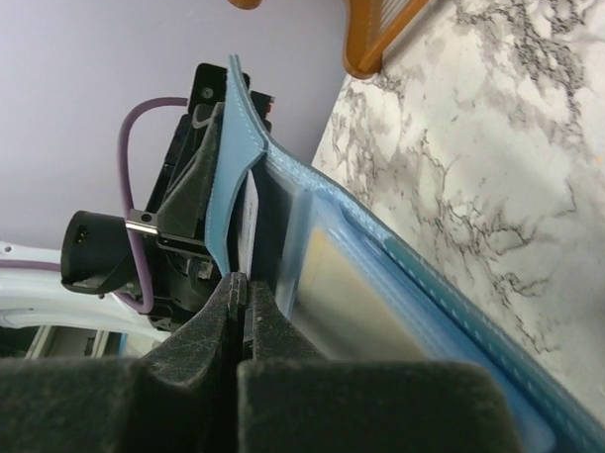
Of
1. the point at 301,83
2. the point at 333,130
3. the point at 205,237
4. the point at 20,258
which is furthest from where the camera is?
the point at 301,83

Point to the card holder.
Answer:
(436, 314)

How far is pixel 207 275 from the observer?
28.4 centimetres

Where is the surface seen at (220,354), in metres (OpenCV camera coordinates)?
(-0.015, 0.024, 0.078)

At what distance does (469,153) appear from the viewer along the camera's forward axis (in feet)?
0.966

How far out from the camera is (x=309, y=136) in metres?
0.668

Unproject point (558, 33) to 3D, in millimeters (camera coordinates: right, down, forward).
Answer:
(138, -105, 243)

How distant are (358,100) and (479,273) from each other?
30.0cm

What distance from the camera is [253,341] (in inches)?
3.31

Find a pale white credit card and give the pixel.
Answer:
(248, 220)

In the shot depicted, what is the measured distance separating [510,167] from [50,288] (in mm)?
363

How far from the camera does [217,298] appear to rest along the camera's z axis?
11.4 centimetres

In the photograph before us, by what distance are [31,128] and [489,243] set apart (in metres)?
0.632

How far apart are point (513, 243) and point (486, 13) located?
0.170 m

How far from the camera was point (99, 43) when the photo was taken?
0.547 metres

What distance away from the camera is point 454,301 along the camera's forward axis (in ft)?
0.286

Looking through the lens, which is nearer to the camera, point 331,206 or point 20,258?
point 331,206

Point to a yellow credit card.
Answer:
(342, 293)

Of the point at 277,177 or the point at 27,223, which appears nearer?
the point at 277,177

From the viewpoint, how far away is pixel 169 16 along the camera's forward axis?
0.541m
